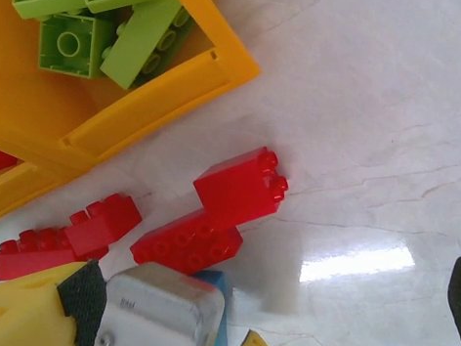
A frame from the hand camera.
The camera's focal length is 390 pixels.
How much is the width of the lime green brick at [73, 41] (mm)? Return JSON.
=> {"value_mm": 34}
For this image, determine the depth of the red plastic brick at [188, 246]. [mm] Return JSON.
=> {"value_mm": 232}
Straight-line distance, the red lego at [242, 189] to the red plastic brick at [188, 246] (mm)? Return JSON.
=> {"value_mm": 58}
